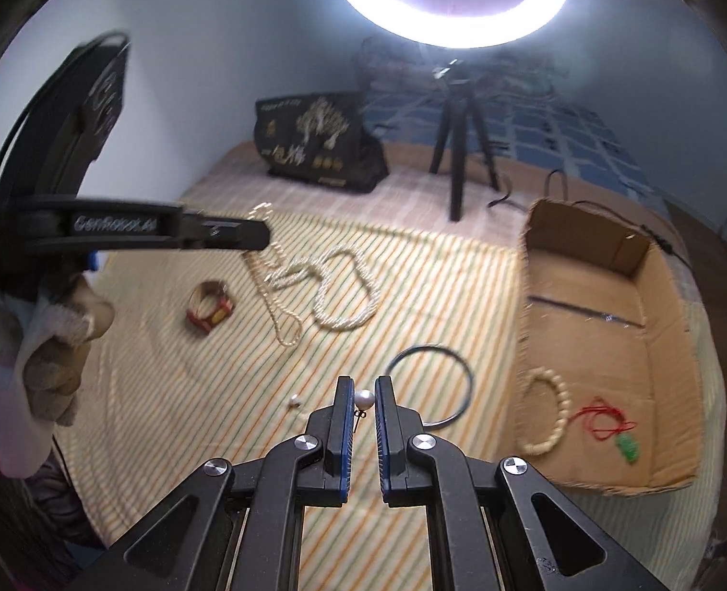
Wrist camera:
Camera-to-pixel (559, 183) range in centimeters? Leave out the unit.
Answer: 38.7
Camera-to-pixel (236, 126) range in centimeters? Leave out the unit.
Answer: 59.1
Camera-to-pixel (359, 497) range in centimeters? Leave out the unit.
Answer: 16.8
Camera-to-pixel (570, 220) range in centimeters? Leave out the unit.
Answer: 24.8
